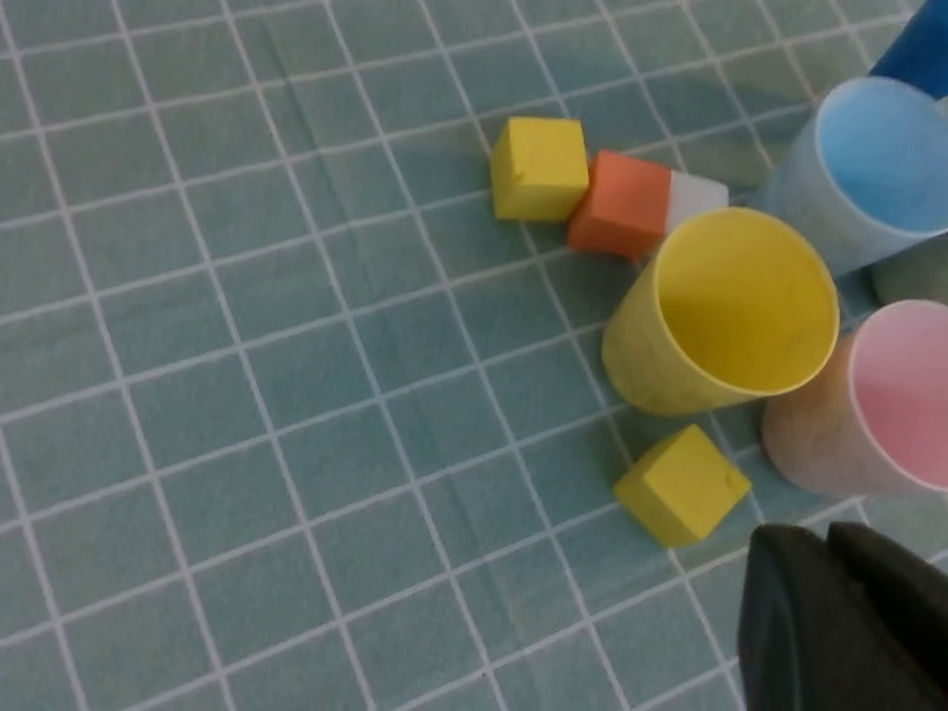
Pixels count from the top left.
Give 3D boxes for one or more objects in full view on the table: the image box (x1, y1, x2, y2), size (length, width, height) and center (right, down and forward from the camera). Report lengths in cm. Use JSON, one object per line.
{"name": "yellow cube", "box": [613, 425, 751, 547], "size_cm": [3.9, 3.8, 3.7], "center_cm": [8.5, 5.8, 38.6]}
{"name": "yellow cup", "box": [603, 207, 840, 415], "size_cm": [7.2, 7.0, 8.7], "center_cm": [9.5, -0.9, 38.5]}
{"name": "yellow cube", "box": [490, 117, 590, 221], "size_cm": [4.0, 3.6, 3.8], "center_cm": [2.7, -8.4, 42.3]}

